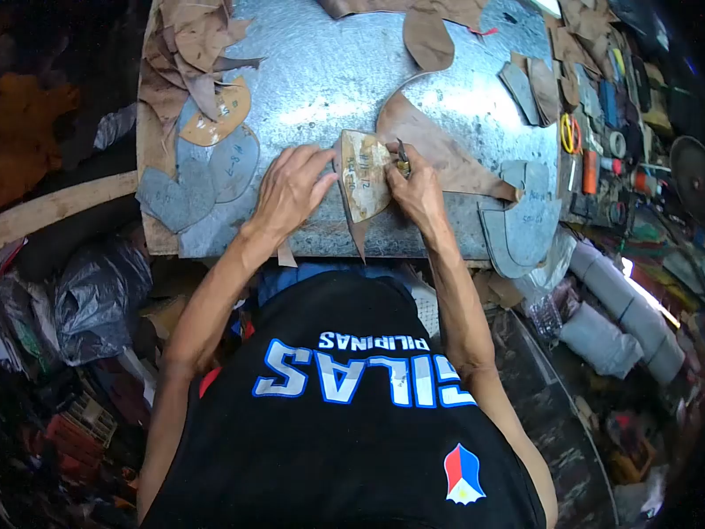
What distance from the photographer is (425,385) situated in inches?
9.76

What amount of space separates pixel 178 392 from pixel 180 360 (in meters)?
0.05

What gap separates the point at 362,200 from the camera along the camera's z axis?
1.387 feet

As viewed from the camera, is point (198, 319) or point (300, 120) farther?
point (300, 120)

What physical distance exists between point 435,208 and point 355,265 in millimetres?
250

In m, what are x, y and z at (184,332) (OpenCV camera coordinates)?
(-0.207, 0.086, 0.283)

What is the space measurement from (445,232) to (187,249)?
0.41 meters

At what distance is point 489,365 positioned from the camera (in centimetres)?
33.8

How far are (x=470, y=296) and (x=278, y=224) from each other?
0.908 ft

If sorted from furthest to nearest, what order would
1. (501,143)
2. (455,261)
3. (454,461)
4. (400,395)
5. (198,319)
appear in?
(501,143) > (455,261) > (198,319) > (400,395) > (454,461)

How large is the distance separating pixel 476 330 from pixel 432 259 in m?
0.12

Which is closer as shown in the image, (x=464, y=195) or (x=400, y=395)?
(x=400, y=395)

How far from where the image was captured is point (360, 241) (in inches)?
17.76

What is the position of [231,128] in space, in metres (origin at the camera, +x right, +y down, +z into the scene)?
(-0.181, -0.211, 0.348)

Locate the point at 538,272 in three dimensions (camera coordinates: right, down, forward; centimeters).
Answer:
(76.6, 3.2, 92.2)

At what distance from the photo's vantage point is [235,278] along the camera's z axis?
310mm

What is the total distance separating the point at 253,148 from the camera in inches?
14.55

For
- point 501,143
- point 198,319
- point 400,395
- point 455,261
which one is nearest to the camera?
point 400,395

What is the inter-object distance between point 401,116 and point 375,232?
0.651ft

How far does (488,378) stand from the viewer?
313mm

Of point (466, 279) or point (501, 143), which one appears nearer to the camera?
point (466, 279)

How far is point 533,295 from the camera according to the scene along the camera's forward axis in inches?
40.98

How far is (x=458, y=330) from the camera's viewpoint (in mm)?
364
